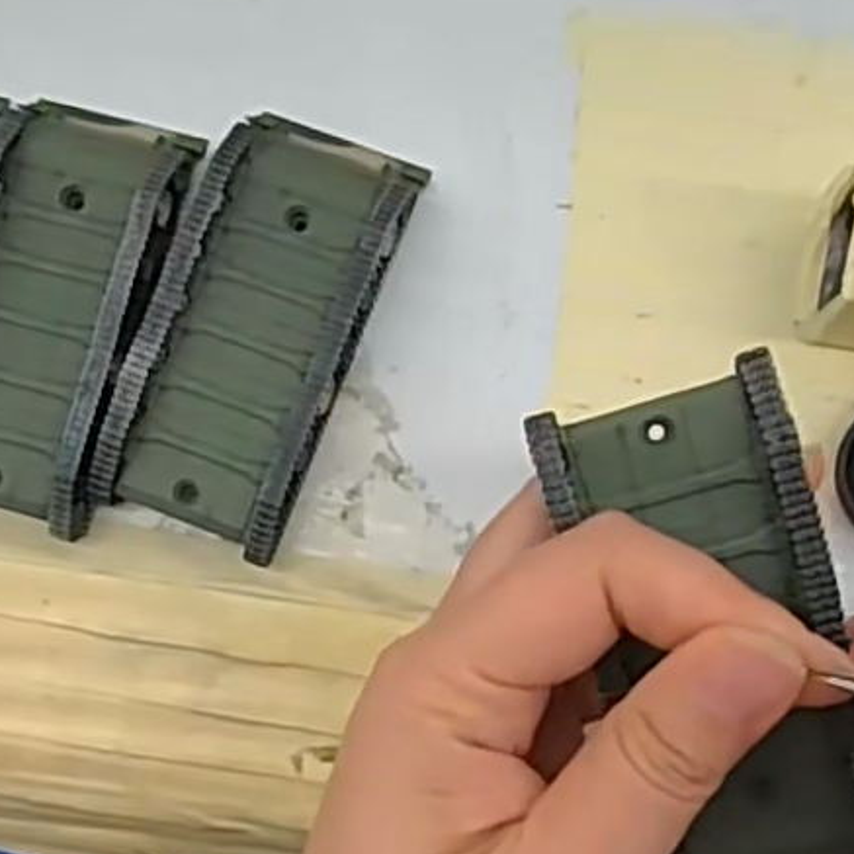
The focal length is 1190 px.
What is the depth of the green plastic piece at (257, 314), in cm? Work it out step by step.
Endpoints: (330, 136), (172, 520)
Actual size ≈ 9.3 cm
Size in the image = √((330 − 172)² + (520 − 136)²) = 415 px
Depth = focal length × actual size / size in the image = 1190 × 9.3 / 415 = 26.7 cm
